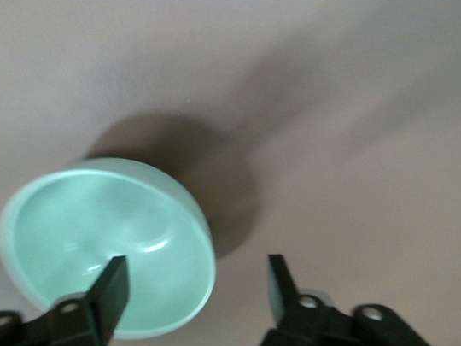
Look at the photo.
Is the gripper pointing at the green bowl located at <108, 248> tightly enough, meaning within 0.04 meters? nope
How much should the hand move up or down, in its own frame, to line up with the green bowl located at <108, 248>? down: 0.032 meters
